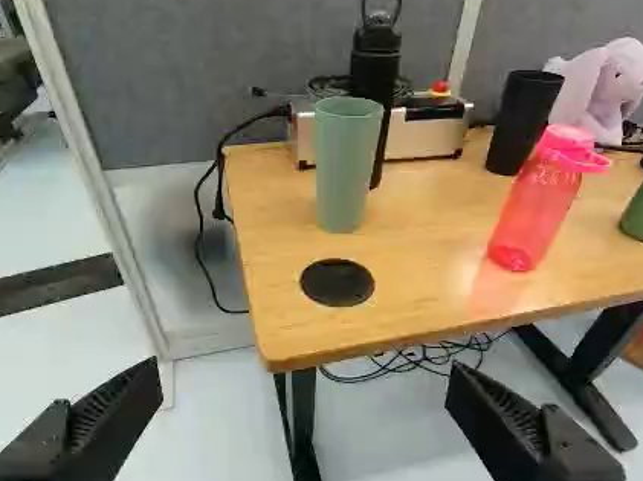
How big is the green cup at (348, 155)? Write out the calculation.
True size: about 18.3 cm
Edge pixels: (348, 96), (348, 231)
Size in pixels = 231 - 96 = 135 px
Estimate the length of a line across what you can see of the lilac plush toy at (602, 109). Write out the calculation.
True size: about 19.3 cm
Edge pixels: (595, 49), (606, 143)
Size in pixels = sqrt((606 - 595)^2 + (143 - 49)^2) = 95 px
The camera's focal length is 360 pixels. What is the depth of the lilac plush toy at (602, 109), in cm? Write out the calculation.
Distance = focal length * true size / size in pixels = 360 * 19.3 / 95 = 73.1 cm
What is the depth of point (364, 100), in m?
0.490
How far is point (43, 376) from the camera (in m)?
1.122
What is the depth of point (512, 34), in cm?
84.1
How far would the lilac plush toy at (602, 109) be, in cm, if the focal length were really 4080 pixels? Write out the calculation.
Distance = focal length * true size / size in pixels = 4080 * 19.3 / 95 = 828.9 cm
